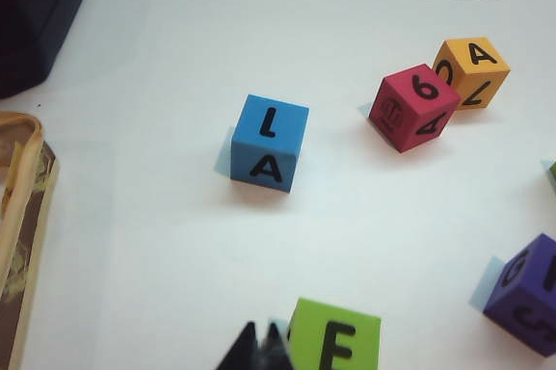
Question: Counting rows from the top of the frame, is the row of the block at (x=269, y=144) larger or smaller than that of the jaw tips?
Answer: smaller

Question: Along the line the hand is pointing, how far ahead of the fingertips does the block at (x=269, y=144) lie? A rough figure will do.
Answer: 22cm

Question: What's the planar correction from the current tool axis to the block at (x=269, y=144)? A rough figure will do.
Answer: left by 2cm / down by 6cm

